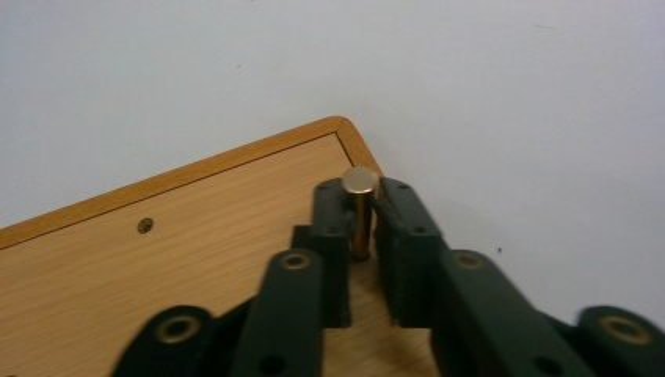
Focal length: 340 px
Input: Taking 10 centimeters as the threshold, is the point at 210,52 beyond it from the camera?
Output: Yes.
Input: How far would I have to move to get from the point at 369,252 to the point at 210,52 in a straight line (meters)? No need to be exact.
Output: 0.17
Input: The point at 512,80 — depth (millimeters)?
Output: 173
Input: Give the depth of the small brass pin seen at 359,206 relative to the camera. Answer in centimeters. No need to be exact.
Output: 9
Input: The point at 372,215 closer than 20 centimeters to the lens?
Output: Yes.
